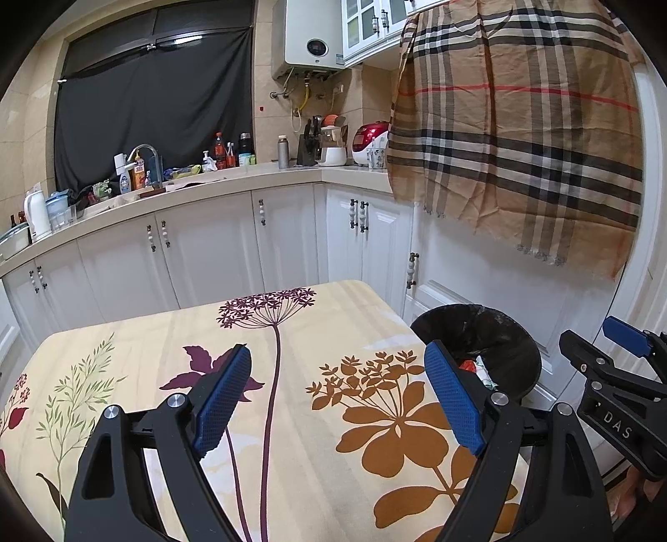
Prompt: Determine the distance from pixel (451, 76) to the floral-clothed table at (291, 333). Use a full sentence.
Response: distance from pixel (451, 76) to the floral-clothed table at (291, 333) is roughly 0.611 m

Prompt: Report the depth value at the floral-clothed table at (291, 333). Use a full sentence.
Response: The estimated depth of the floral-clothed table at (291, 333) from the camera is 0.348 m.

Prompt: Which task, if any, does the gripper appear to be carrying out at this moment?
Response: No clear task is under way, as the open gripper is just facing the room.

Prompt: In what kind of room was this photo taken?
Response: It was taken in a kitchen.

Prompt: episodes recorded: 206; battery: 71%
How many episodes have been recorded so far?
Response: 206 episodes have been recorded.

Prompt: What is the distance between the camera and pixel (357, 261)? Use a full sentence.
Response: The distance from the camera to pixel (357, 261) is 1.078 m.

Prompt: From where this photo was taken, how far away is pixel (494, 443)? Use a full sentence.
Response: The camera depth at pixel (494, 443) is 0.051 m.

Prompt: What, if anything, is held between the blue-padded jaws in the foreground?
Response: The jaws are open and hold nothing.

